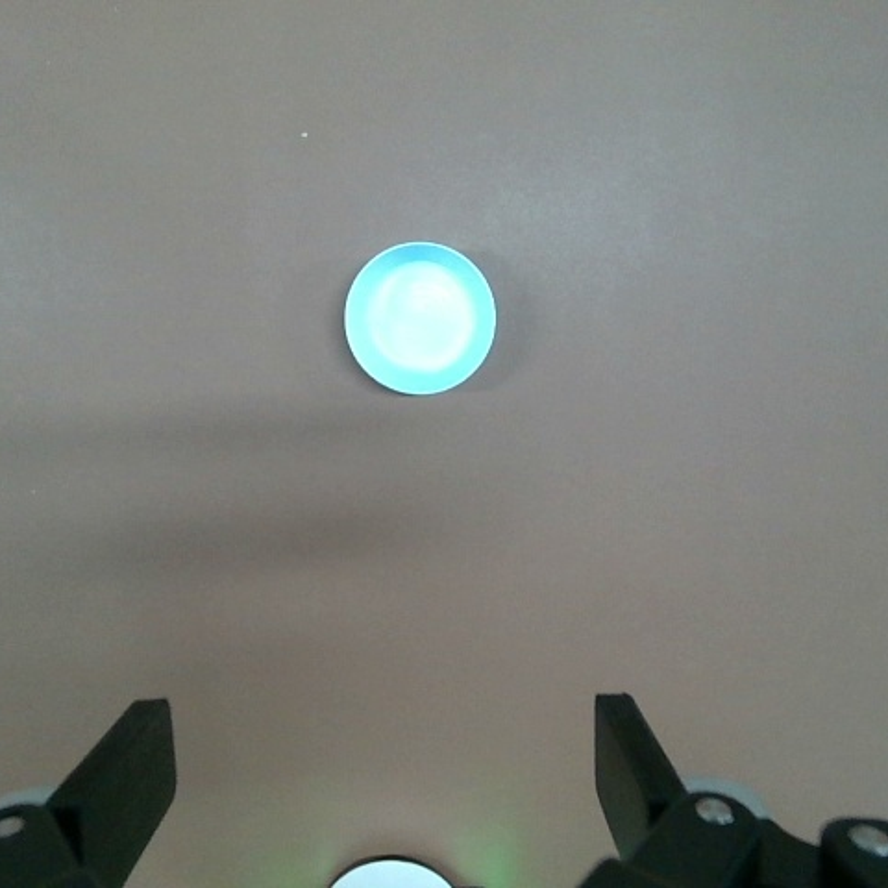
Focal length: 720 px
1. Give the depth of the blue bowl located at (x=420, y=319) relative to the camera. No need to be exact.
24 inches.
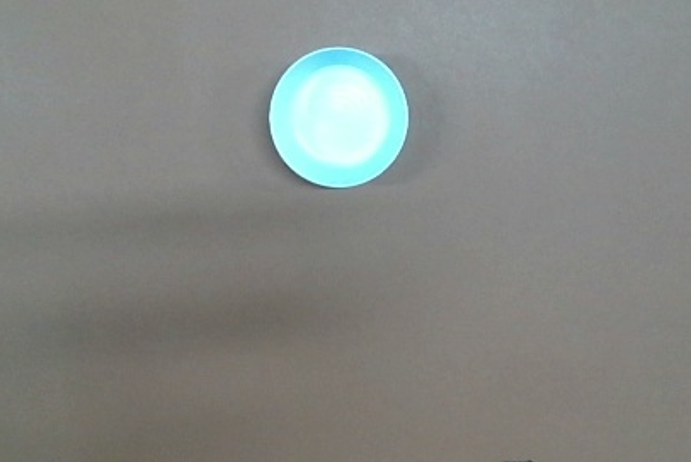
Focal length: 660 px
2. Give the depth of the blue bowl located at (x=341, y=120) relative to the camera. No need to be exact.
24 inches.
